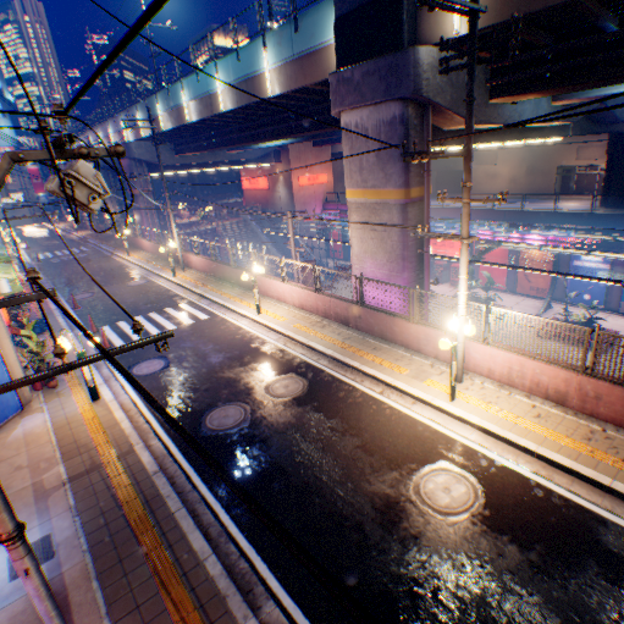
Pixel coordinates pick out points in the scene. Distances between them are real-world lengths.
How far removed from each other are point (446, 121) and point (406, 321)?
298 inches

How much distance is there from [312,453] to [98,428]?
597cm

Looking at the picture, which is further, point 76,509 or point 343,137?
point 343,137

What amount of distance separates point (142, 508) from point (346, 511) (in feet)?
13.5

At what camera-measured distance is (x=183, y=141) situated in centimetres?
3514

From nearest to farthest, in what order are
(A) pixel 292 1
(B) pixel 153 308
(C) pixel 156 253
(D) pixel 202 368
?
(D) pixel 202 368
(A) pixel 292 1
(B) pixel 153 308
(C) pixel 156 253

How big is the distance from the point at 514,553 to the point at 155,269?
27.2m

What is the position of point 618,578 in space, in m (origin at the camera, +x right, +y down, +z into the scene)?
(4.80, 4.16, 5.98)

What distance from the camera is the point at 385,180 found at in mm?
13824

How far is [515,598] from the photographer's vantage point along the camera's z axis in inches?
232

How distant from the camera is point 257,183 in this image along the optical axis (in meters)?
52.4

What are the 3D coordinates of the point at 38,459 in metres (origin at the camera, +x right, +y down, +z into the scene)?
(-6.67, 3.61, 9.93)

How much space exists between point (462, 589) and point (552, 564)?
5.23 feet

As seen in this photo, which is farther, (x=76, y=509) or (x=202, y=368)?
(x=202, y=368)

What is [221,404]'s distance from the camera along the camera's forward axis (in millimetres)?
11692

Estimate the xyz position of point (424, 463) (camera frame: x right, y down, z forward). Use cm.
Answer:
(251, 337, 865)

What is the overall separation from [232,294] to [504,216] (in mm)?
24244

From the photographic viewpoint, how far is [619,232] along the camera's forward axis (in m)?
22.7

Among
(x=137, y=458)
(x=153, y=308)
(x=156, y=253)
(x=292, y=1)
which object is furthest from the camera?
(x=156, y=253)

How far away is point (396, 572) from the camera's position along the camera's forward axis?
6.51 m

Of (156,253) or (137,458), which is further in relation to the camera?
(156,253)

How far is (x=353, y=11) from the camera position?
12.8 meters

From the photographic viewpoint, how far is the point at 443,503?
25.0 feet
